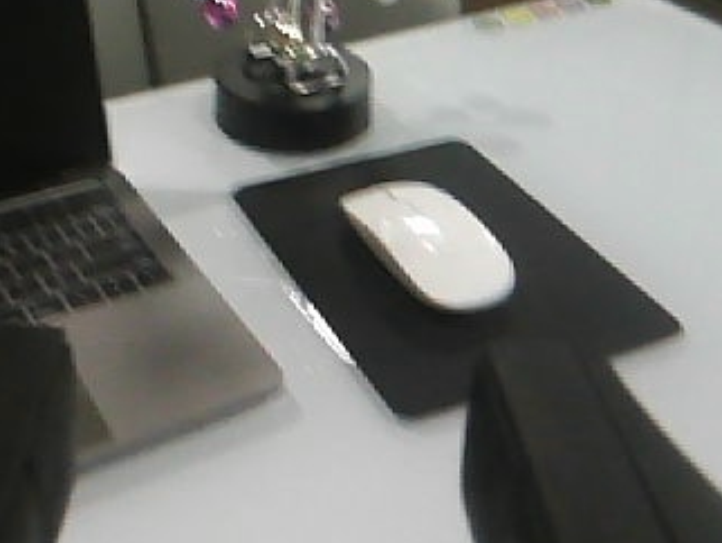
**does the surface at (146, 86) sit closer to the lens than the surface at (303, 158) does
A) No
B) Yes**
A

**Can you see whether the surface at (169, 283) or the surface at (256, 137) is farther from the camera?
A) the surface at (256, 137)
B) the surface at (169, 283)**
A

**what depth is the surface at (241, 505) at
A) 23.8 cm
B) 45.6 cm**
B

**From where this photo was taken, how far away is the surface at (559, 268)?
A) 107.6 cm
B) 60.3 cm**
B

**how far is the surface at (593, 160) from the surface at (303, 158) in real life
A) 18.2 cm
B) 31.4 cm
C) 54.3 cm**
A

**Depth of the surface at (593, 160) from the viewer?
A) 32.3 cm
B) 70.3 cm**
B

